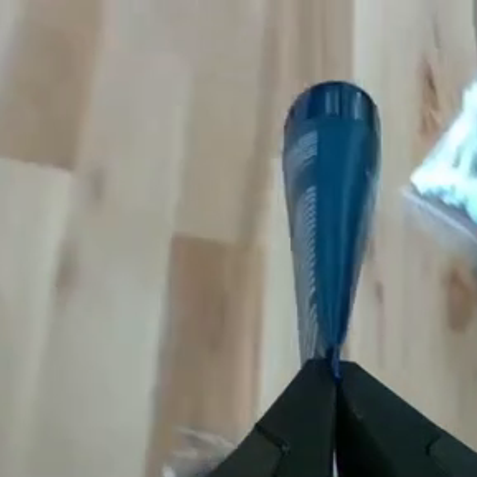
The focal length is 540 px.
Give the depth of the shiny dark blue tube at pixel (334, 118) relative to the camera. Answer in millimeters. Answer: I'd say 139 millimeters.
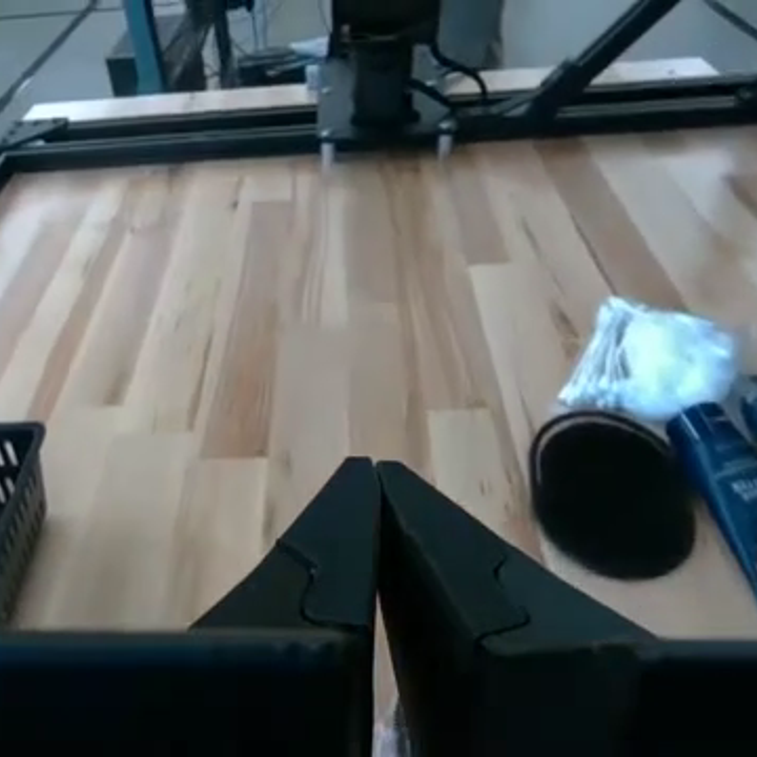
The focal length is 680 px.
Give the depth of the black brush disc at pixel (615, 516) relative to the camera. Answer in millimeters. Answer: I'd say 321 millimeters.
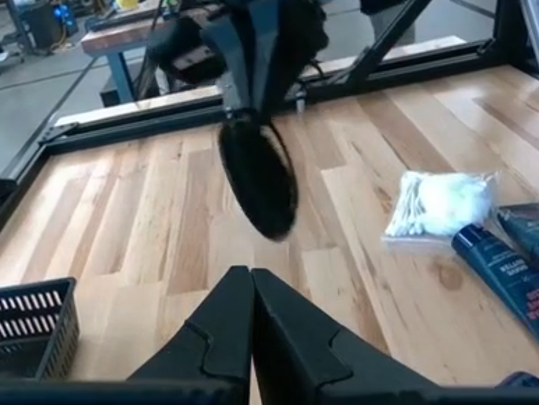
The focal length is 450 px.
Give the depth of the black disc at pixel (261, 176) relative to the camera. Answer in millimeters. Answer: I'd say 241 millimeters.
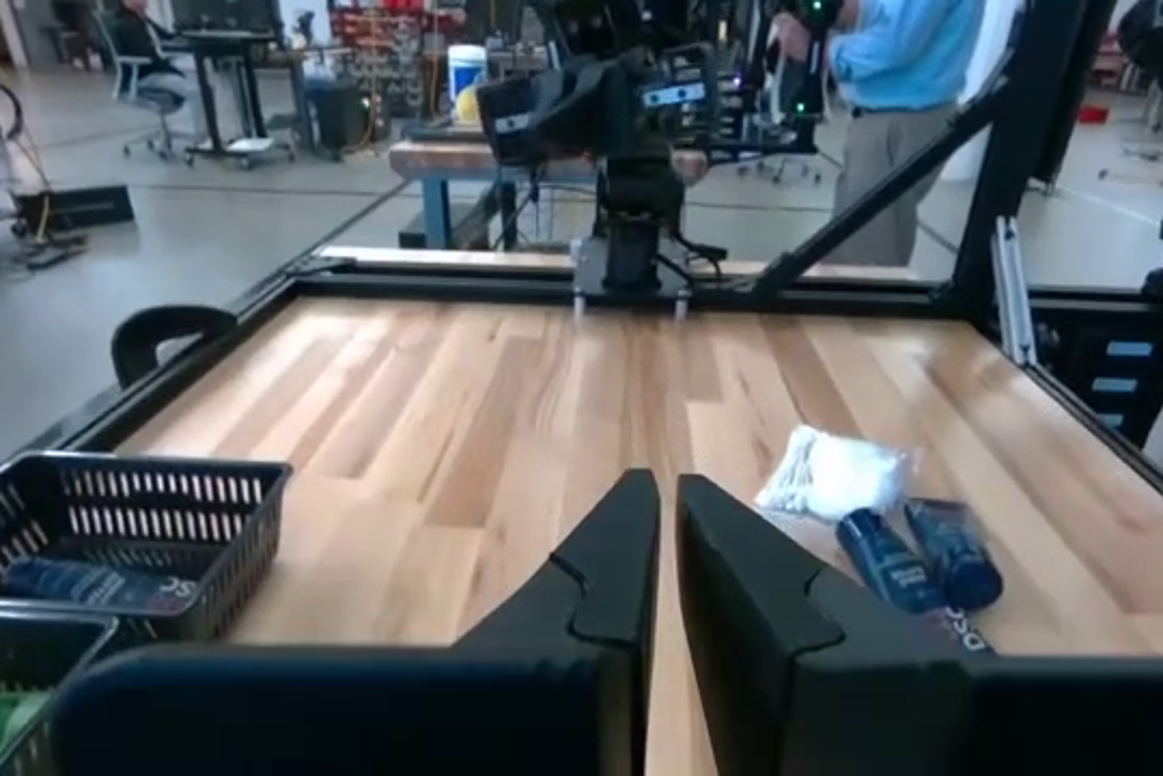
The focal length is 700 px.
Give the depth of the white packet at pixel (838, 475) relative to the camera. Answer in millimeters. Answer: I'd say 446 millimeters.
